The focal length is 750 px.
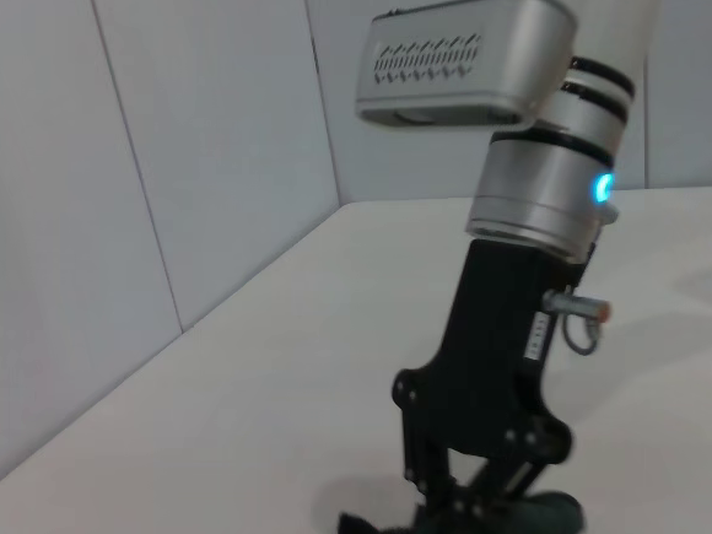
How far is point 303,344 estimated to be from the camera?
0.646 meters

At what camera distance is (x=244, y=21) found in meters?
0.791

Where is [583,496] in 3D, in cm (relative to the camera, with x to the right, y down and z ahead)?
(12.7, 12.9, 42.4)

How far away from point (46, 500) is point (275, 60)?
1.784 feet

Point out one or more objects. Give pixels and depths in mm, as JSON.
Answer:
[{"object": "rag", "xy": [510, 530], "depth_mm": 333}]

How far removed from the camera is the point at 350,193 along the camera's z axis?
1.013 m

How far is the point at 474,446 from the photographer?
32.4 cm

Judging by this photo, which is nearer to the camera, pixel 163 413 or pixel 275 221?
pixel 163 413

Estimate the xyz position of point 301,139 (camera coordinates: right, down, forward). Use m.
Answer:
(-0.067, -0.156, 0.914)

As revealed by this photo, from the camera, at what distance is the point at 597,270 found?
70.5 centimetres

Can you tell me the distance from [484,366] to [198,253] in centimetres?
45.5

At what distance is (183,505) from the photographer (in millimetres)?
464

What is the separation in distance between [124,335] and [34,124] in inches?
7.46

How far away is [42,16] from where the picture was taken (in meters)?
0.546

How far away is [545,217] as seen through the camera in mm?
320

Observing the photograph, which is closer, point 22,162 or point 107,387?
point 22,162

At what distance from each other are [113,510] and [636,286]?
462mm
